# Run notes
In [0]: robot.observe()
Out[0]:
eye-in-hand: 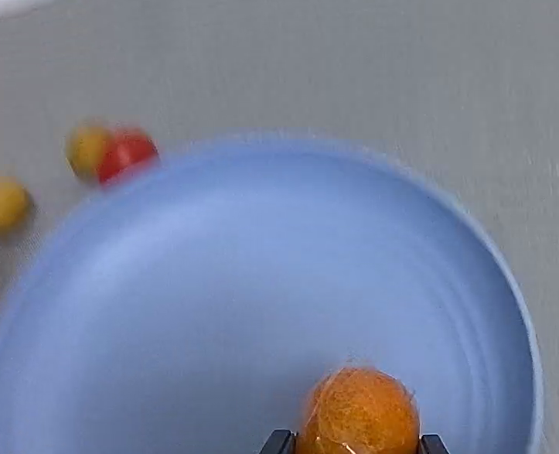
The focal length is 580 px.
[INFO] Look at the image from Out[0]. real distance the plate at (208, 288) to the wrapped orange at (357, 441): 12.1 cm
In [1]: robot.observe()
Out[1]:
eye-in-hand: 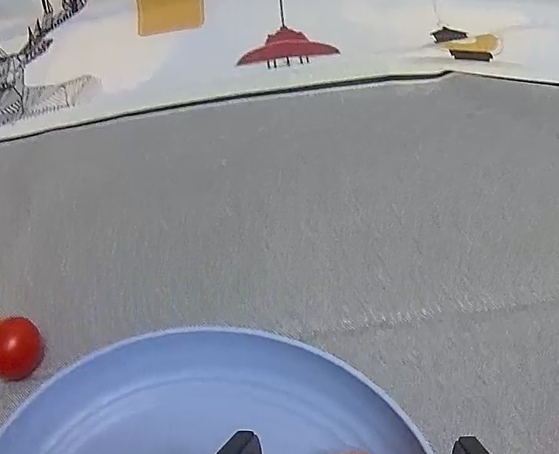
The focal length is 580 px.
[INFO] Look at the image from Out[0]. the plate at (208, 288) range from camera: 23.2 cm
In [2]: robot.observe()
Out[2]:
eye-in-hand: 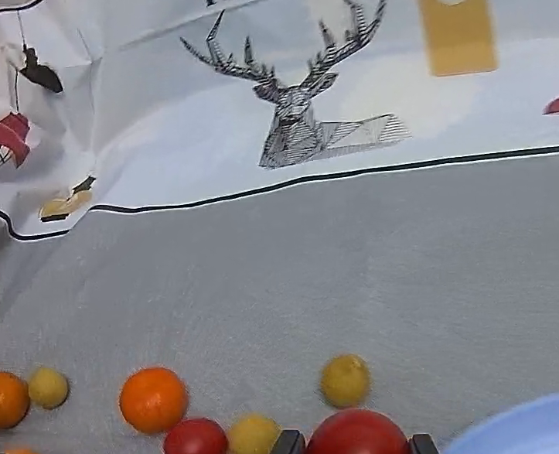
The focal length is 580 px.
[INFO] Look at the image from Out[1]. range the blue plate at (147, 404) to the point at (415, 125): 25.0 cm
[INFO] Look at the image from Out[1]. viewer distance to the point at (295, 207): 33.8 cm
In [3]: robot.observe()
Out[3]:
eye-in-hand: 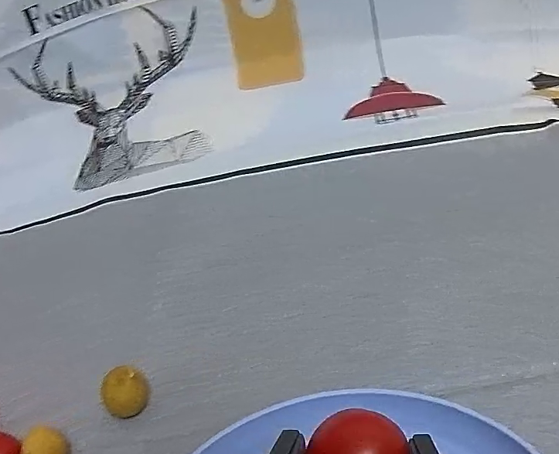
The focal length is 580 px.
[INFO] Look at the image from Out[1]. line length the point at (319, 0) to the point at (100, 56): 20.2 cm
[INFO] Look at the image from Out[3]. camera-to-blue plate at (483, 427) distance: 23.2 cm
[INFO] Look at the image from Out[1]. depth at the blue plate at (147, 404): 24.9 cm
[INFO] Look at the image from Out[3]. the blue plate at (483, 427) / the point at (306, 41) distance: 39.5 cm
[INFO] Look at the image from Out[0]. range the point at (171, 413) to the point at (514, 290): 13.1 cm
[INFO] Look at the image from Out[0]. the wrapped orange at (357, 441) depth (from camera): 12.3 cm
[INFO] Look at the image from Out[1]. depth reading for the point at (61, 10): 50.2 cm
